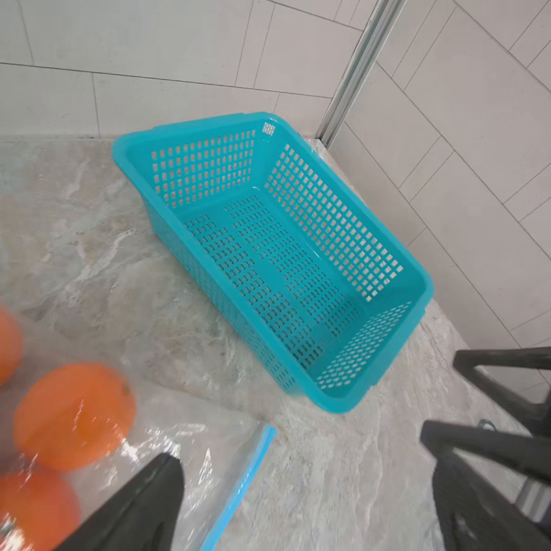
Along the gripper's forward direction, how far do the fingertips have left to the teal basket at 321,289, in metres? Roughly is fine. Just the number. 0.36
How far ahead of your fingertips is the free orange at 76,412, counting only the way the gripper faces, in metres? Roughly is fine. Just the number. 0.10
The free orange at 76,412 right of the gripper? Yes or no? no
Does the teal basket lie left or right of the jaws? right
